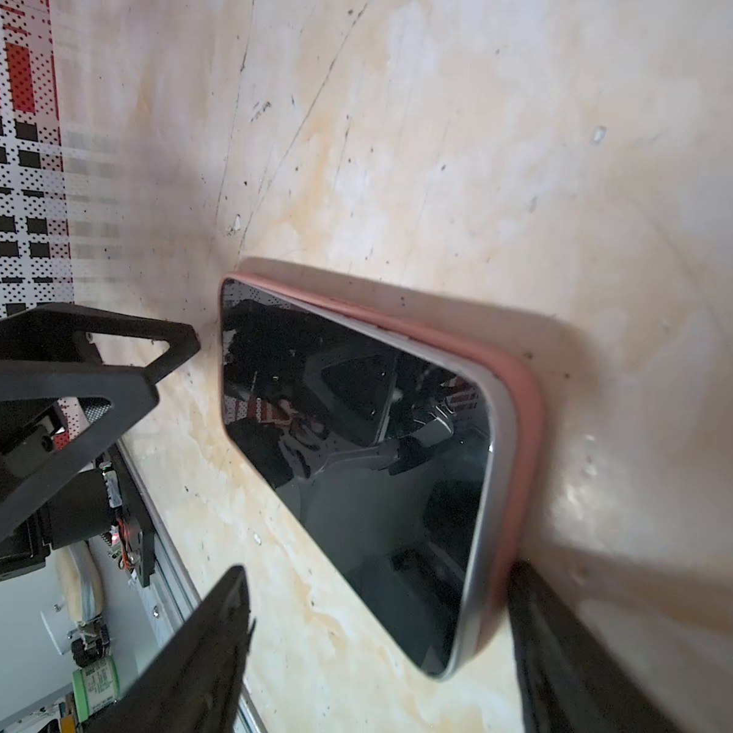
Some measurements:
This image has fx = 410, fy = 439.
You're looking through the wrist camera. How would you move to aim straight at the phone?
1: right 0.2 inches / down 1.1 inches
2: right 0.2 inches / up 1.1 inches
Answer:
2
